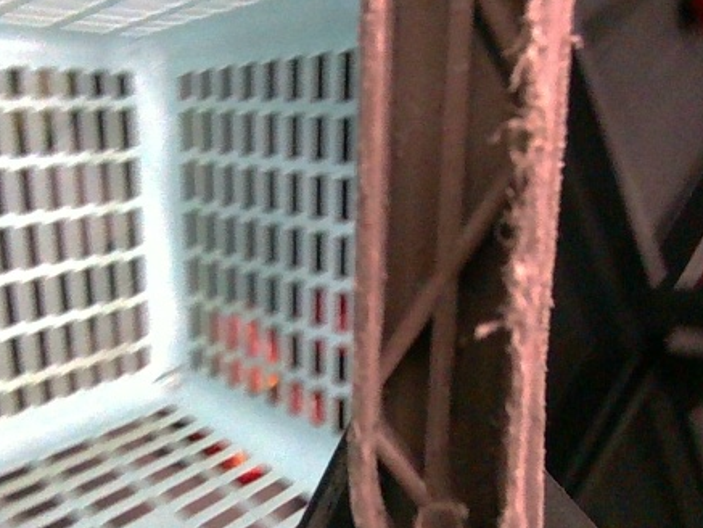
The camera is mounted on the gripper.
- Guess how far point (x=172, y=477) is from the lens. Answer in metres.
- Point (x=172, y=477) sits about 0.322 metres away.
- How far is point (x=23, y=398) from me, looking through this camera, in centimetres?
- I'd estimate 32.7 centimetres.
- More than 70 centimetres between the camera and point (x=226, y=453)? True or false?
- false
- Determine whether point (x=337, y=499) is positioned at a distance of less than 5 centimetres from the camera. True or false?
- false
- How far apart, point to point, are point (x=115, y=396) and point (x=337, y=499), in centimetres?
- 31.4 centimetres or so.
